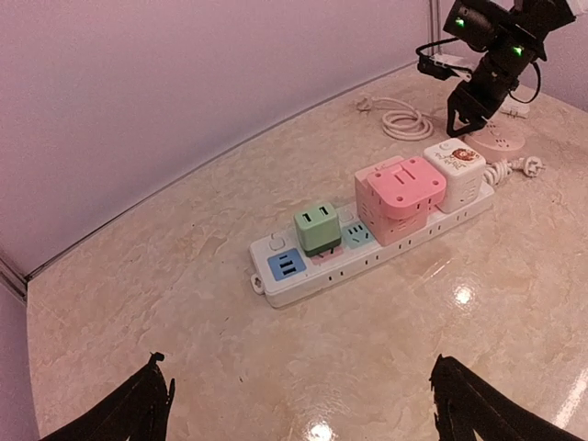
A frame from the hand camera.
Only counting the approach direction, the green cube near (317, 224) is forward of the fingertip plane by 21.2 cm.
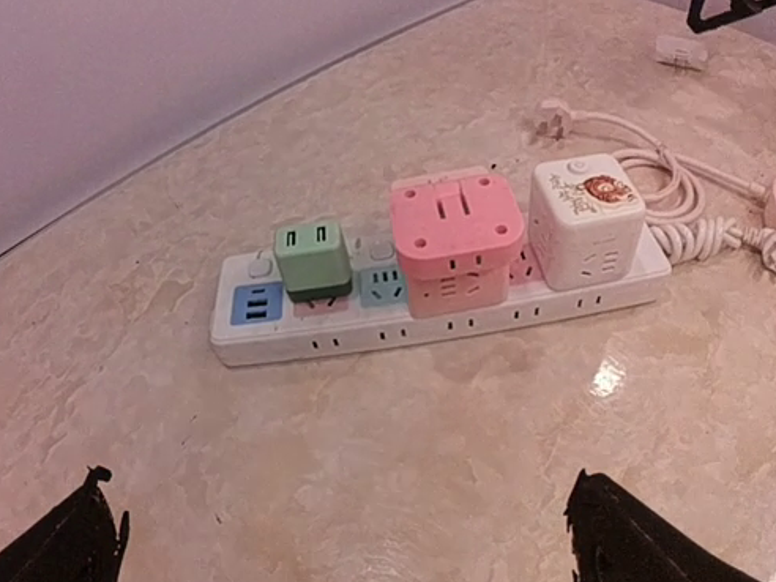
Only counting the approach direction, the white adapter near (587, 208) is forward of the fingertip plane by 19.8 cm.
